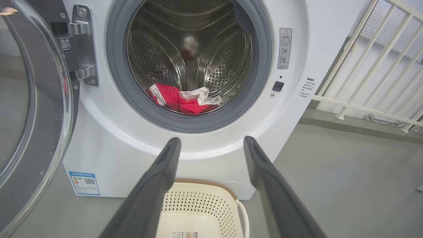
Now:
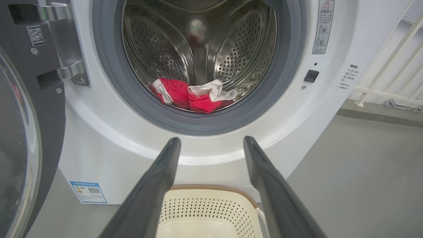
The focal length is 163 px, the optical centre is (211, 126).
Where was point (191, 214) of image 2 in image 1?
[178, 208]
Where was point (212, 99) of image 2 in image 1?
[199, 103]
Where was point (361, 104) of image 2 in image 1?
[342, 117]
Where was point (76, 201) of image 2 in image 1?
[71, 193]
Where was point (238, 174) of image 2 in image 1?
[220, 169]
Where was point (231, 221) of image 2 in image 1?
[215, 215]
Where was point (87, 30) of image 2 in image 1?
[101, 43]
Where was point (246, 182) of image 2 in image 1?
[229, 178]
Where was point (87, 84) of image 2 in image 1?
[96, 85]
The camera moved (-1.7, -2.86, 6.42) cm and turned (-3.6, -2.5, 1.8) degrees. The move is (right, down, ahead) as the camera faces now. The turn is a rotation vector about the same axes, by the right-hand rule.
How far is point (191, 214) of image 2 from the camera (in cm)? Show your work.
In image 1: (178, 208)
Lens distortion: small
With the camera's turn undone = (178, 208) rotated by (3.6, 2.5, -1.8) degrees = (189, 196)
Shift in y = 196 - 214 = -18 px
Pixels from centre = 196 - 126 = 70 px
Depth = (focal length · move down - pixels from centre · move ahead) / shift = (163 · (-2.86) - 70 · 6.42) / (-18) = (-466.18 - 449.4) / (-18) = -915.58 / (-18) = 50.9 cm
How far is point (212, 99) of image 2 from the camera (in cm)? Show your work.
In image 1: (199, 103)
Lens distortion: small
With the camera's turn undone = (199, 103) rotated by (3.6, 2.5, -1.8) degrees = (205, 93)
Shift in x = 205 - 212 = -7 px, too small to triangulate
Estimated depth ≈ 36.3 cm
